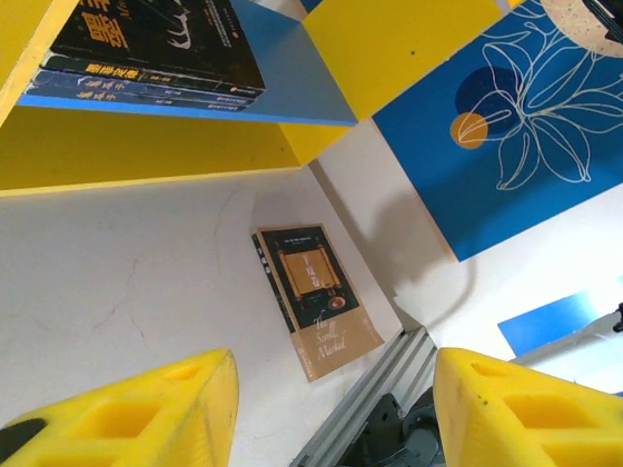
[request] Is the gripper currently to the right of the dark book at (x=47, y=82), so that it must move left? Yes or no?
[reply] Yes.
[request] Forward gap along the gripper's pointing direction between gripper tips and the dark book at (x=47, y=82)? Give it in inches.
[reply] Around 8.5 inches.
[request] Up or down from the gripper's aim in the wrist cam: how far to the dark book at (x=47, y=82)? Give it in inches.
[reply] Up: 0.9 inches.
